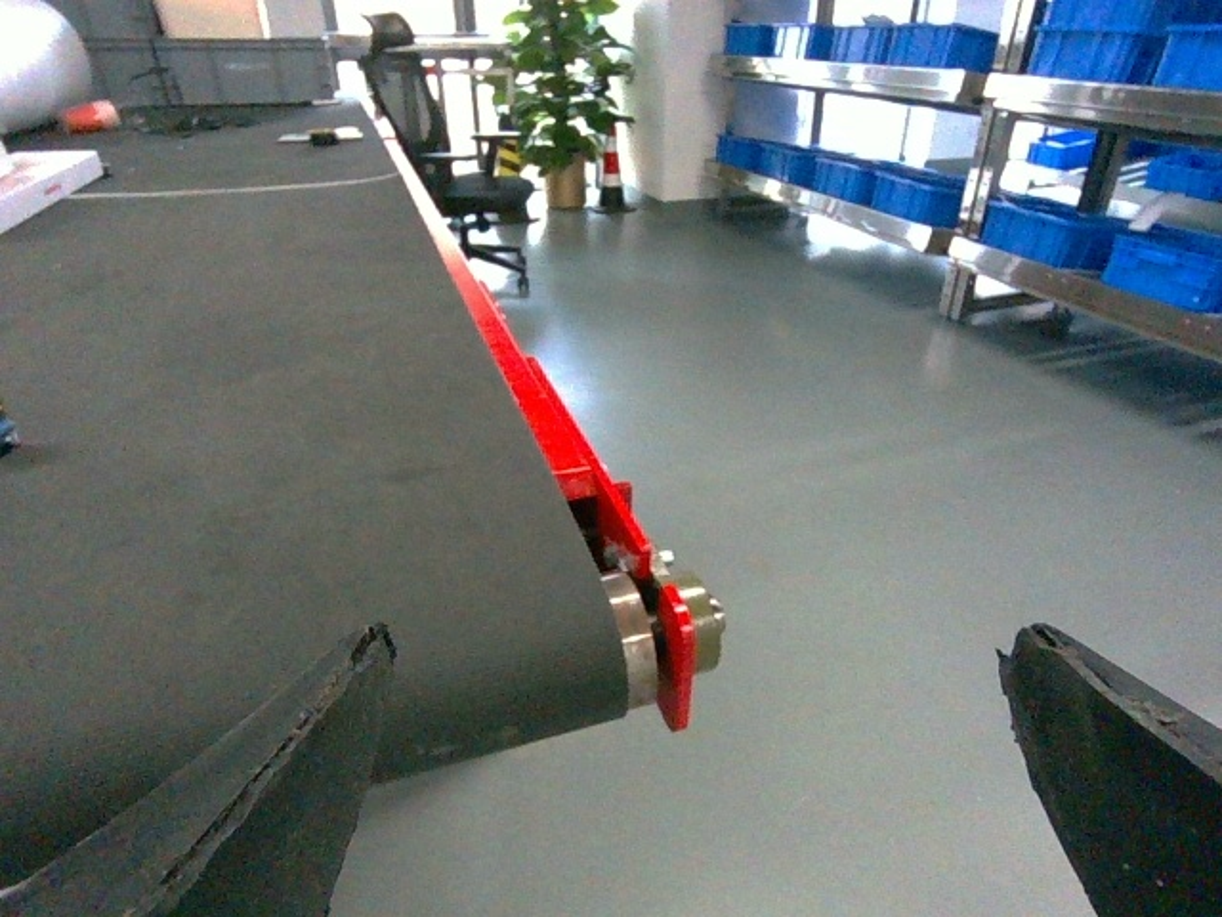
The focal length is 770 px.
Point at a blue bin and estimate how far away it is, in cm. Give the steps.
Pixel: (1114, 56)
Opposite edges: (1034, 53), (1158, 58)
Apparent size = sqrt((1158 - 1034)^2 + (58 - 53)^2) = 124 px
Physical size ≈ 37.0 cm
Distance = focal length * physical size / apparent size = 770 * 37.0 / 124 = 229.8 cm
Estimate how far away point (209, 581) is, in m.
0.454
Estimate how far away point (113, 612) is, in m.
0.430
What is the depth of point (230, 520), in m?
0.508
